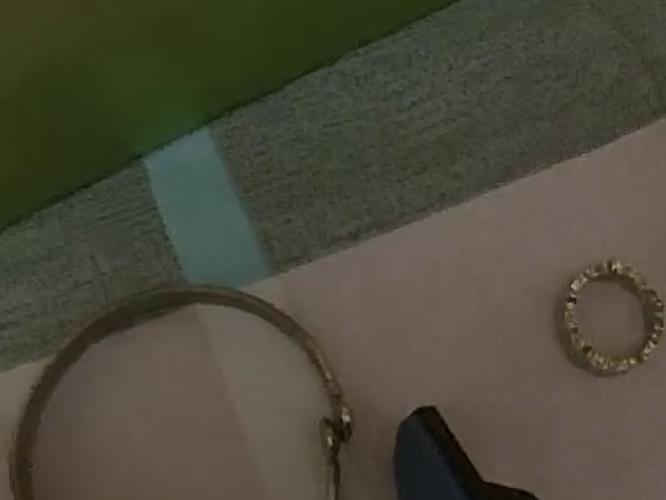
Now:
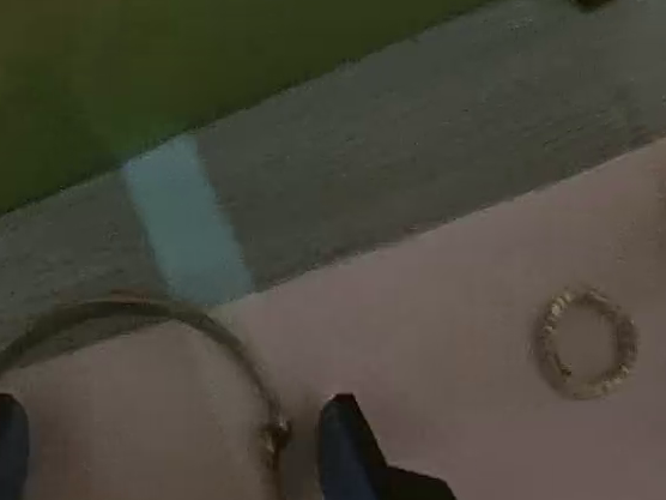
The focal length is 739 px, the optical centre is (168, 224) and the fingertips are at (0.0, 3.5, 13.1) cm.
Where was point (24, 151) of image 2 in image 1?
[48, 151]
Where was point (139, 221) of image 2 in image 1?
[158, 212]
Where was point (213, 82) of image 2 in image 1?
[234, 70]
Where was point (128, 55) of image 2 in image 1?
[141, 54]
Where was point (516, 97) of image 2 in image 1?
[540, 71]
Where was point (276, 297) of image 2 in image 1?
[292, 281]
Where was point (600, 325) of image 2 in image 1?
[625, 299]
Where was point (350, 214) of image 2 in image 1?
[369, 196]
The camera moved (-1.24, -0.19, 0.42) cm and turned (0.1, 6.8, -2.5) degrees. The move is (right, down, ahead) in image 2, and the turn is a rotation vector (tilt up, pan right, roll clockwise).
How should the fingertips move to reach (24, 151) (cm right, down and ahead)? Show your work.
Match in image 1: (48, 151)
Lens distortion: small
Without the rotation = (48, 151) rotated by (-0.1, -6.8, 2.5) degrees = (-41, 143)
Parallax in x = -41 - 24 = -65 px
Pixels from centre = -41 - 168 = -209 px
Depth = (focal length × move right - pixels from centre × move ahead) / parallax = (739 × (-1.24) - (-209) × 0.42) / (-65) = (-916.36 - (-87.78)) / (-65) = -828.58 / (-65) = 12.7 cm
Right of the camera = (x - centre x) × depth / focal length = (24 - 168) × 12.7 / 739 = -2.5 cm
Down from the camera = (y - centre y) × depth / focal length = (151 - 224) × 12.7 / 739 = -1.3 cm
From the fingertips = (right, down, depth) - fingertips = (-2.5, -1.3, 12.7) - (0.0, 3.5, 13.1) = (-2.5, -4.8, -0.4) cm
Is that point where the fingertips would close? no
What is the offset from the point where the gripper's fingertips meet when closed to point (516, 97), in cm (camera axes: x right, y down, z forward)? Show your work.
Match in image 1: (540, 71)
Lens distortion: large, but it has little effect on this depth
Without the rotation = (540, 71) rotated by (-0.1, -6.8, 2.5) degrees = (442, 94)
Parallax in x = 442 - 516 = -74 px
Pixels from centre = 442 - 168 = 274 px
Depth = (focal length × move right - pixels from centre × move ahead) / parallax = (739 × (-1.24) - 274 × 0.42) / (-74) = (-916.36 - 115.08) / (-74) = -1031.44 / (-74) = 13.9 cm
Right of the camera ≈ 7.2 cm
Down from the camera ≈ -2.6 cm
From the fingertips = (right, down, depth) - fingertips = (7.2, -2.6, 13.9) - (0.0, 3.5, 13.1) = (7.2, -6.1, 0.8) cm
Is that point where the fingertips would close? no
